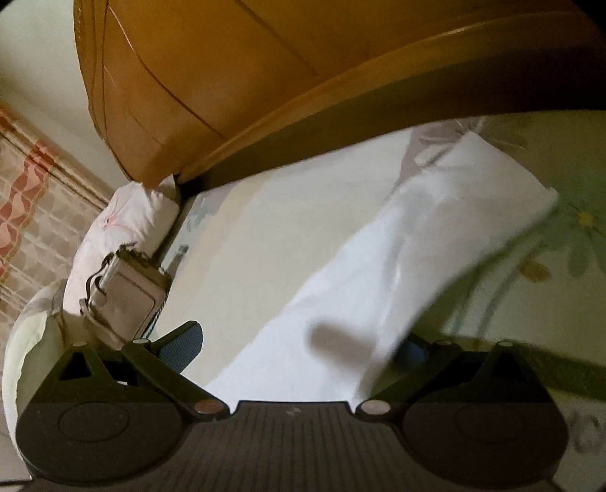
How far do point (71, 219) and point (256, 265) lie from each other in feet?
7.426

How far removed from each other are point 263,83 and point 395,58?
163 mm

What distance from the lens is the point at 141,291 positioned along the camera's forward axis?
454 mm

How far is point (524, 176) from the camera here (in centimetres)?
10.2

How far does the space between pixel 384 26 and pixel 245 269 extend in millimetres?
251

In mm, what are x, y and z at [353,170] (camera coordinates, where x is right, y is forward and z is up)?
(51, 227, 75)

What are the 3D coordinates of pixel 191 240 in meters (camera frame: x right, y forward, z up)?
(-0.180, 0.474, 0.032)

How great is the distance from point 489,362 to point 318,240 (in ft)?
0.509

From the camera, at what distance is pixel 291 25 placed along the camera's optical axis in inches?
7.31

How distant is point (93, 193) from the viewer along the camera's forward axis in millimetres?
1769

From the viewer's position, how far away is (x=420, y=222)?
0.468ft

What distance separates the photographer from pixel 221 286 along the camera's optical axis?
29.4 centimetres

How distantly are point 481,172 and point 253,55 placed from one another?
0.253 m

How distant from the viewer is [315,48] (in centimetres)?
19.9

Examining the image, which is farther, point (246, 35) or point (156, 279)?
point (156, 279)

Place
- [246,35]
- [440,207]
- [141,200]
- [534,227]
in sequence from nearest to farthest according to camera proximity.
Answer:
[534,227], [440,207], [246,35], [141,200]

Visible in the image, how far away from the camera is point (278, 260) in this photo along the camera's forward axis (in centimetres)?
23.5

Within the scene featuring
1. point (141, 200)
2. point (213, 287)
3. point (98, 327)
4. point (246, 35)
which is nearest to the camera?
point (246, 35)

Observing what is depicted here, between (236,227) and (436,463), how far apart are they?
13.22 inches

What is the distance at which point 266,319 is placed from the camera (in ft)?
0.675

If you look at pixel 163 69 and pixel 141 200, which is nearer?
pixel 163 69

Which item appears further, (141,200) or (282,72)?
(141,200)

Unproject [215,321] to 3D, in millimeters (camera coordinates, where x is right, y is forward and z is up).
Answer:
(-77, 265, -61)
